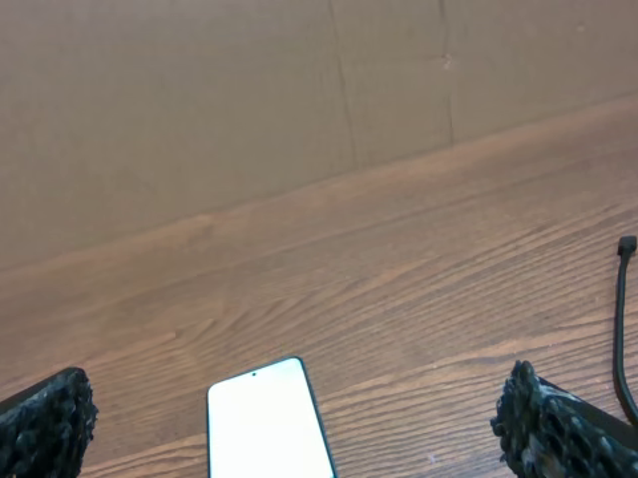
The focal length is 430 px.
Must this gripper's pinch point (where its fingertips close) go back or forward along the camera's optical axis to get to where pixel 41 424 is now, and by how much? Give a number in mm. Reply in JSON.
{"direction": "back", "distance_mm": 19}

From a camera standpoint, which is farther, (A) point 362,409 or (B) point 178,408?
(B) point 178,408

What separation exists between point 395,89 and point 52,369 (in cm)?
52.3

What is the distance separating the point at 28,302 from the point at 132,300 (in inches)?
6.23

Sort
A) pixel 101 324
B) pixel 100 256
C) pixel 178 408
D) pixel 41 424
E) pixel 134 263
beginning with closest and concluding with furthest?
pixel 41 424 < pixel 178 408 < pixel 101 324 < pixel 134 263 < pixel 100 256

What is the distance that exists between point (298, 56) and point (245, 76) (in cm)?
7.3

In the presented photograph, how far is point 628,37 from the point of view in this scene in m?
0.62

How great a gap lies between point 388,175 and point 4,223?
535 mm

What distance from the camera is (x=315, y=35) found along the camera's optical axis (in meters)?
0.55

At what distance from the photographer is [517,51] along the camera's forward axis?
604mm

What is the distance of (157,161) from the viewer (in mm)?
580

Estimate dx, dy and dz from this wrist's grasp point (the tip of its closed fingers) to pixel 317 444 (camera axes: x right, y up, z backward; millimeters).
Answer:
(3, -90, -165)

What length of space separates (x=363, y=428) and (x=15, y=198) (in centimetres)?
55.6

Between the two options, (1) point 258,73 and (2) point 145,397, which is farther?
(1) point 258,73

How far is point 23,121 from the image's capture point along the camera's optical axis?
0.53 meters

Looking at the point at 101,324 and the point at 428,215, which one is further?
the point at 428,215

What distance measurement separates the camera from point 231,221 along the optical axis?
1.908 feet

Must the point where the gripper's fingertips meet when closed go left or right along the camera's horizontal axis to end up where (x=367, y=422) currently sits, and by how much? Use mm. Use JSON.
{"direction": "right", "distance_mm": 35}

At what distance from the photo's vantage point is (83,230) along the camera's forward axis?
1.976 ft

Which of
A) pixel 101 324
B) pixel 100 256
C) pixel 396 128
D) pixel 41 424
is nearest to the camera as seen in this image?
pixel 41 424

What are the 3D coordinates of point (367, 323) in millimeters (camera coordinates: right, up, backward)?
(39, -69, -356)

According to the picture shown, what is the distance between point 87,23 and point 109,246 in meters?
0.28

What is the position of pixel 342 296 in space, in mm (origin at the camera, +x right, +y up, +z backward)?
(21, -52, -393)

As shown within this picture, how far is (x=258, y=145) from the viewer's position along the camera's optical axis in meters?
0.60

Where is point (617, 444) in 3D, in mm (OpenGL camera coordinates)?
(45, -31, -66)

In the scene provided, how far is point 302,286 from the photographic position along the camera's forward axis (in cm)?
42.0

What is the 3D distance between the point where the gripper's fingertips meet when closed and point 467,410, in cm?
21.3
